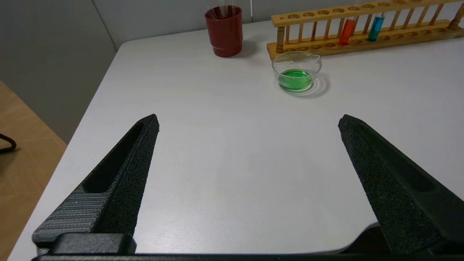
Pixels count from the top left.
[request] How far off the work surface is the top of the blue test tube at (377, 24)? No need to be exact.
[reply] 2 inches
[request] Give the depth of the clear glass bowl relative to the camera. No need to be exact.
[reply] 18 inches
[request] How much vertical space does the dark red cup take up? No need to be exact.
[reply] 4 inches
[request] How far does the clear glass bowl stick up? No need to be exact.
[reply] 1 inch
